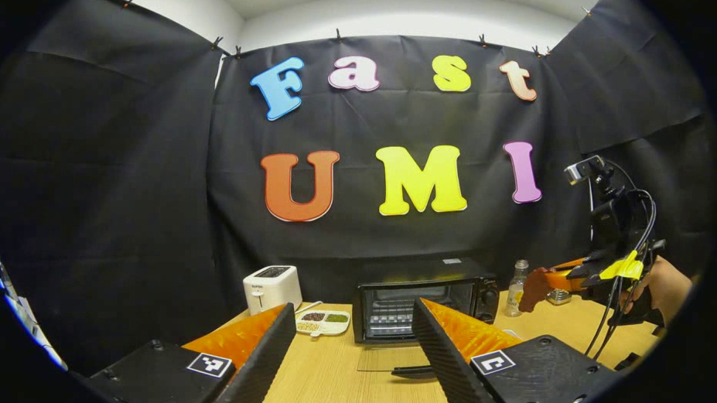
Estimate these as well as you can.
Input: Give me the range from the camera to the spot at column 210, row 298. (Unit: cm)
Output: 76.0 centimetres
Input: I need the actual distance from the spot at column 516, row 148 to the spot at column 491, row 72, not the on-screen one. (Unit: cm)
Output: 46.8 centimetres
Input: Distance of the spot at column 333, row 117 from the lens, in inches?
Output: 36.1 inches
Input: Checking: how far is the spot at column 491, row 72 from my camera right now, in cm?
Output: 90.7 centimetres
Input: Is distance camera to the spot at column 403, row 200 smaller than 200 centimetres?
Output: yes
